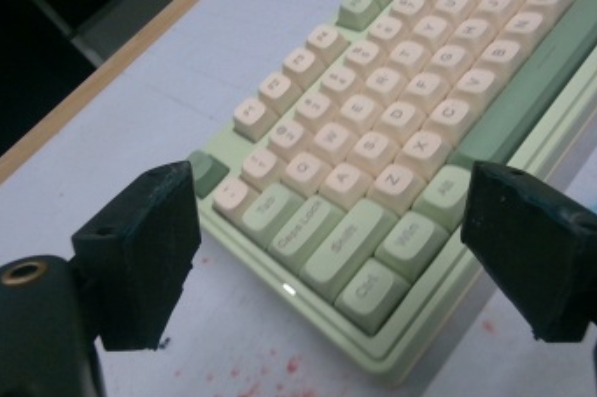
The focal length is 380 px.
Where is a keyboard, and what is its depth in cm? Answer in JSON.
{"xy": [426, 86], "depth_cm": 16.5}
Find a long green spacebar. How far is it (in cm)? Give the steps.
Position in the image: (491, 144)
Opposite edges: (522, 67), (557, 95)
Size in the image = √((557 - 522)² + (95 - 67)²) = 45 px
True size ≈ 1.8 cm
Distance = focal length · true size / size in the image = 380 · 1.8 / 45 = 15.2 cm
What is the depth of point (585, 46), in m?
0.154
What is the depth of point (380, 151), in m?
0.156
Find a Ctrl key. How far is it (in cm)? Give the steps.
Position in the image: (375, 292)
Opposite edges: (353, 320), (389, 271)
Size in the image = √((389 - 353)² + (320 - 271)²) = 61 px
True size ≈ 2.1 cm
Distance = focal length · true size / size in the image = 380 · 2.1 / 61 = 13.1 cm
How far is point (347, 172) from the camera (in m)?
0.156
